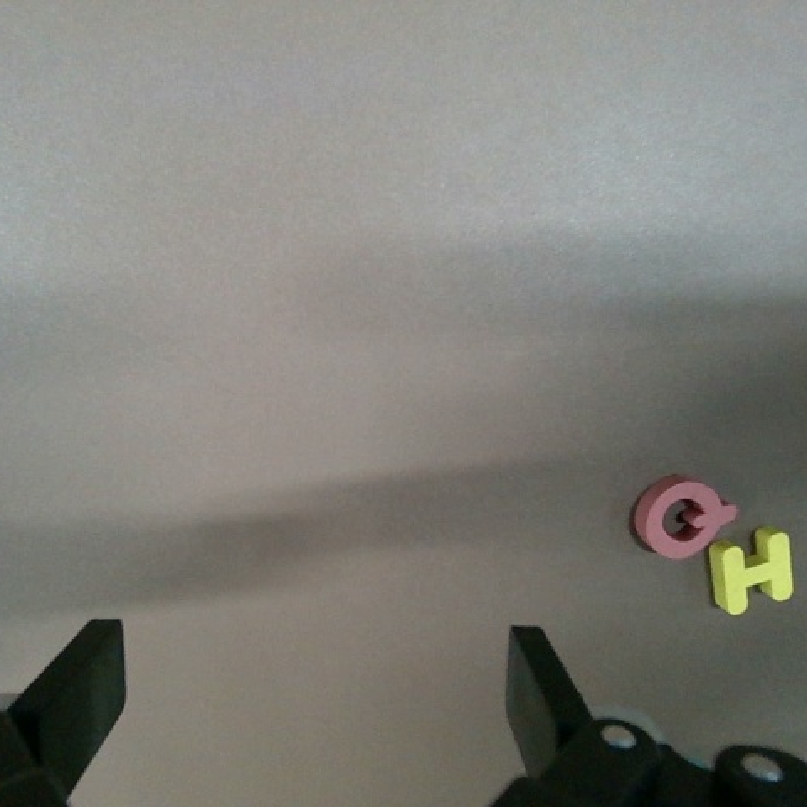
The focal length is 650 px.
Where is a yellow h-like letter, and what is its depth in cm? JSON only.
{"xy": [765, 570], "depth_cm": 26.6}
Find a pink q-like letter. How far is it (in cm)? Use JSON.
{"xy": [706, 513], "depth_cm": 25.6}
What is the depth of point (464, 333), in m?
0.233
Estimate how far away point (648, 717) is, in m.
0.284
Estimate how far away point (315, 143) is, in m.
0.212
